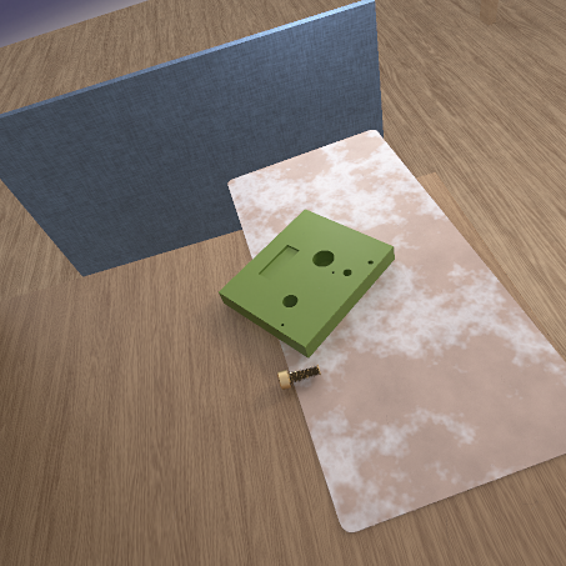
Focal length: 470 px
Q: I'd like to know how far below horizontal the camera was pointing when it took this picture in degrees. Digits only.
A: 48
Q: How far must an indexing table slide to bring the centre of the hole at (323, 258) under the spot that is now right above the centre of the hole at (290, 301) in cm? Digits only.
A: 9.1
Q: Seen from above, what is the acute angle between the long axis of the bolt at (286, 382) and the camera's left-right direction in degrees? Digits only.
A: 11
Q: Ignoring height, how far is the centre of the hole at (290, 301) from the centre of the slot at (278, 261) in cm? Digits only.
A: 8.3
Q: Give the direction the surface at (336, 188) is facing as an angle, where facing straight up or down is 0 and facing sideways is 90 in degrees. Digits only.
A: 0
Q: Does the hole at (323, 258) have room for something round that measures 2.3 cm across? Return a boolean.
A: true
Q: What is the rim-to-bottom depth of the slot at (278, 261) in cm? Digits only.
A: 0.5
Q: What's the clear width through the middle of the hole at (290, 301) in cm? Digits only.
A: 2.3
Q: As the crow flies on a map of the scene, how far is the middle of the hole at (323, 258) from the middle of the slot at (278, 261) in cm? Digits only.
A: 7.1
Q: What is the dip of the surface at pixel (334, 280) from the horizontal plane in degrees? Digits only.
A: 1
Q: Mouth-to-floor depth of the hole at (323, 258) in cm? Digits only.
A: 2.7
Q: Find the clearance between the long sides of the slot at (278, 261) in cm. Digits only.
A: 2.6
